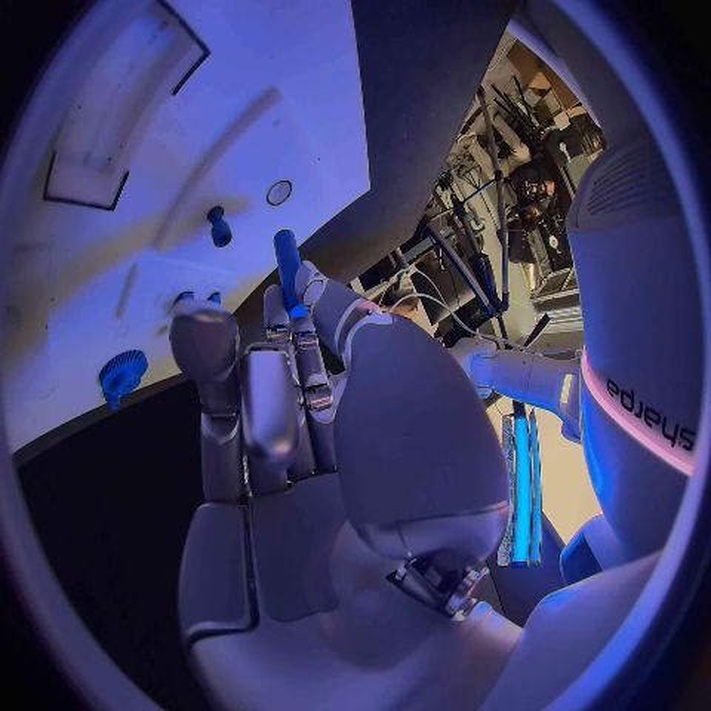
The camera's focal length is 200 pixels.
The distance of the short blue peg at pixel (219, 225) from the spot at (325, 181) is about 102 mm.
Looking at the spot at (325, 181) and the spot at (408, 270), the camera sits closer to the spot at (325, 181).
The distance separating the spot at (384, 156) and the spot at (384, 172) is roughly 29 mm.
